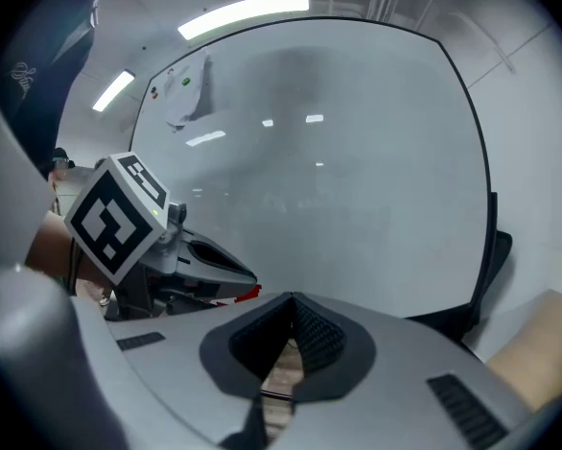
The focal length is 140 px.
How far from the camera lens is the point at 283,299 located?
0.318ft

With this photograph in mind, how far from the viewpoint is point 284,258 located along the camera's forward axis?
0.29 metres

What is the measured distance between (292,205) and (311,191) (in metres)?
0.05

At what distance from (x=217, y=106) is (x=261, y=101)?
0.416 feet

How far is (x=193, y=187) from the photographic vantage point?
332 mm

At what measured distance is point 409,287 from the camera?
0.23m

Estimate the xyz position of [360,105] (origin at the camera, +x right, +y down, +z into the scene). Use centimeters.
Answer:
(16.2, -25.0, 22.2)

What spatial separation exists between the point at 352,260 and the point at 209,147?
0.41 m

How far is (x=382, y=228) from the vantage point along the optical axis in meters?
0.24

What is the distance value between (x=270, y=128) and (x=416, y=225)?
36.3 centimetres

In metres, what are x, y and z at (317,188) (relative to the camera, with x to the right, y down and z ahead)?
(0.070, -0.069, 0.263)

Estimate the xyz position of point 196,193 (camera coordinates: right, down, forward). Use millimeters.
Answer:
(-212, -77, 331)

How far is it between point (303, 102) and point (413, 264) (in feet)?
1.37

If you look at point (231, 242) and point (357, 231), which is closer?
point (357, 231)

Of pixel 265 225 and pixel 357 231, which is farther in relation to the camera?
pixel 265 225

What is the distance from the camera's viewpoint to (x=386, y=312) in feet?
0.82

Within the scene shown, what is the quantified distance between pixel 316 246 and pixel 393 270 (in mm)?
172

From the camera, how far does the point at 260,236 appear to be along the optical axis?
0.30 m

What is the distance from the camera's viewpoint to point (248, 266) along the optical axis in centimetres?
31.5

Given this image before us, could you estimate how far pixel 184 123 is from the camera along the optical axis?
0.32 m

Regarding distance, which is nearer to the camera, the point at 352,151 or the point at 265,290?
the point at 352,151
